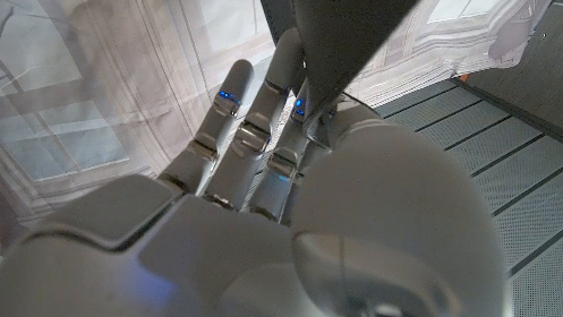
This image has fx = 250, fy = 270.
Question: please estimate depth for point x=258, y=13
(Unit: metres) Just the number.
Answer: 0.375

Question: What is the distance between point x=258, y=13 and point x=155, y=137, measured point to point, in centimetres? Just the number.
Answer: 25.4

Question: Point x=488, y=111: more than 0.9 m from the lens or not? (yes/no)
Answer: Yes

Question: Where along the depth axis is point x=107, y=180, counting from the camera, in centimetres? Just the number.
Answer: 44.3

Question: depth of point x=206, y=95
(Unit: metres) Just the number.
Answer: 0.423

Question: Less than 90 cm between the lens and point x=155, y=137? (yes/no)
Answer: Yes

